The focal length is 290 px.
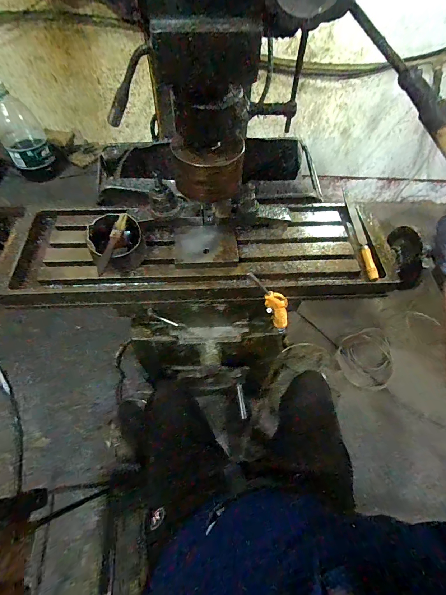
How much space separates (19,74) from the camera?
139.3 centimetres

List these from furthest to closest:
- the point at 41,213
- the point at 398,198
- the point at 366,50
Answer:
1. the point at 398,198
2. the point at 366,50
3. the point at 41,213

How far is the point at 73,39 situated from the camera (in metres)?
1.268

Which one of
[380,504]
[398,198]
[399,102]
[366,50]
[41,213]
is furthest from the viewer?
[398,198]

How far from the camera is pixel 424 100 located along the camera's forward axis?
301 millimetres

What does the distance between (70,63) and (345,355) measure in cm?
192.0

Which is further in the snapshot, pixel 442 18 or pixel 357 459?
pixel 442 18

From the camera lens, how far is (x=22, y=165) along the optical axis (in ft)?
4.240

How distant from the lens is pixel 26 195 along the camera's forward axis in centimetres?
134.2

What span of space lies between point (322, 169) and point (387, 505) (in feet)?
5.751

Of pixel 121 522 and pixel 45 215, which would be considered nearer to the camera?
pixel 45 215

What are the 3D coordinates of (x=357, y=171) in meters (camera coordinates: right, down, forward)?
(0.887, -0.828, 1.898)

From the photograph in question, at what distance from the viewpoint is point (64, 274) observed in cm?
59.7

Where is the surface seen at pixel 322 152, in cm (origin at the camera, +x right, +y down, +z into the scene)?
(59.6, -87.3, 172.8)

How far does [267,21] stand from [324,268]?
1.347ft

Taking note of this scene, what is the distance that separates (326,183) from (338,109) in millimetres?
451

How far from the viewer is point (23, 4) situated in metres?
1.211

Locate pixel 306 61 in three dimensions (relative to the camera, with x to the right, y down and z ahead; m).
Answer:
(0.394, -1.109, 1.351)

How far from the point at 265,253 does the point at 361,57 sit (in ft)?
4.433

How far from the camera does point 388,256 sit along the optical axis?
633mm

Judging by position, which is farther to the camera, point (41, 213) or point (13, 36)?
point (13, 36)

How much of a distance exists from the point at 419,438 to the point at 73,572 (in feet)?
4.665

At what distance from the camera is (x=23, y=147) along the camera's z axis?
4.157ft
